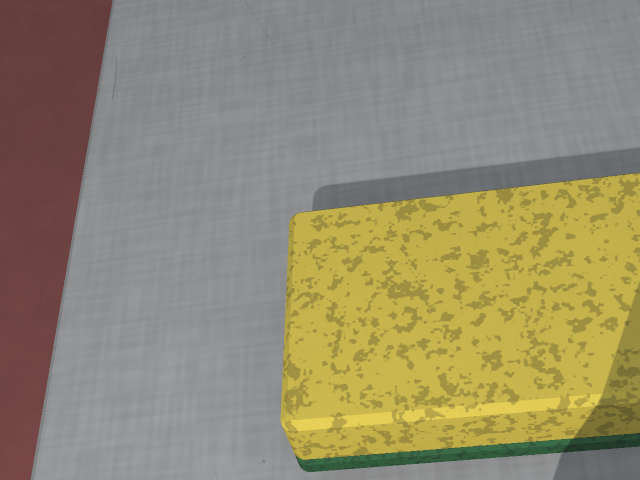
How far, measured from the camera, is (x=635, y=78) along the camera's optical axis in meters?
0.348

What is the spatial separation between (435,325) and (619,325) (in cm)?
4.6

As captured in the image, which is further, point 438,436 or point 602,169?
point 602,169

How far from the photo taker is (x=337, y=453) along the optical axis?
0.270 m

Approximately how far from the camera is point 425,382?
261 mm

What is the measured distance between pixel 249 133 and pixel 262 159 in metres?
0.014

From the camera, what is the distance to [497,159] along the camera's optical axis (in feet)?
1.107

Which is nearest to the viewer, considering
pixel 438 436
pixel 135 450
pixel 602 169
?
pixel 438 436

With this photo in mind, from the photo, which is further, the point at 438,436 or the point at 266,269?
the point at 266,269

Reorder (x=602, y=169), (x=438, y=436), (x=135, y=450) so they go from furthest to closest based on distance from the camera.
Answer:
1. (x=602, y=169)
2. (x=135, y=450)
3. (x=438, y=436)

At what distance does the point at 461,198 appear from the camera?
11.69 inches

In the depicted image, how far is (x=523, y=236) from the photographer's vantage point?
0.933 feet

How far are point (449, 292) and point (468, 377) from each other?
27mm

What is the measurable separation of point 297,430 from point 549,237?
8.5cm

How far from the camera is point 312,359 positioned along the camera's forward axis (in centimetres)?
27.2

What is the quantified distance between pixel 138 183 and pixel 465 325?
0.466 ft

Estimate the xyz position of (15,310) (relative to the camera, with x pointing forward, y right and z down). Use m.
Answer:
(1.371, -0.396, 0.092)

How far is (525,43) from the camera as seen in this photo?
37.0 centimetres

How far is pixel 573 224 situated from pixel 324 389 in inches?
3.19

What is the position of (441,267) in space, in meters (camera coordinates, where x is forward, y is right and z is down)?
(0.283, 0.033, 0.007)

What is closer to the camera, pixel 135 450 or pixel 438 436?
pixel 438 436

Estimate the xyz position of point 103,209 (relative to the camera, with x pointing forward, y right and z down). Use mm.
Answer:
(358, -73, -10)

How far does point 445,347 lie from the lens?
0.267m
